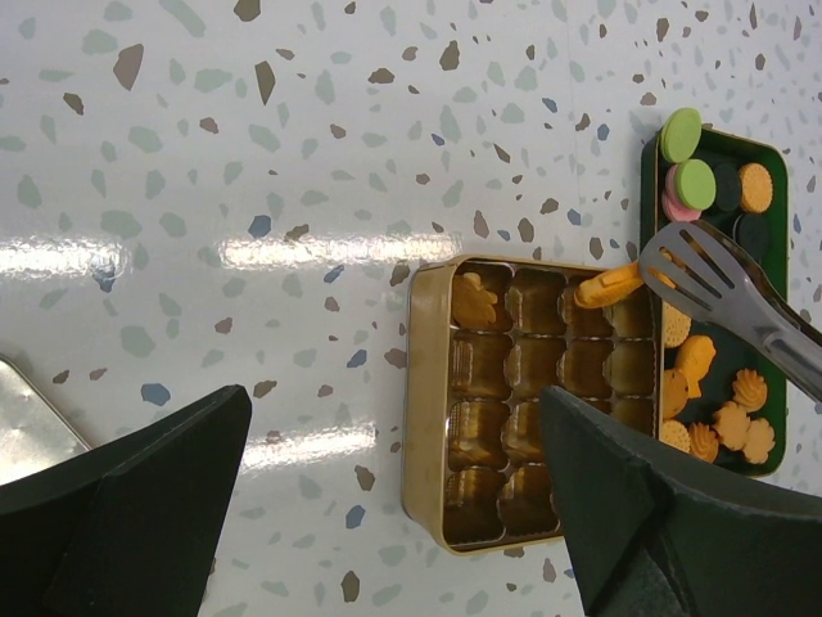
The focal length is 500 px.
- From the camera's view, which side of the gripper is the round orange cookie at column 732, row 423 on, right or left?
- Right
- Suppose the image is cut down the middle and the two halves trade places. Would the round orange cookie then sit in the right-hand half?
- No
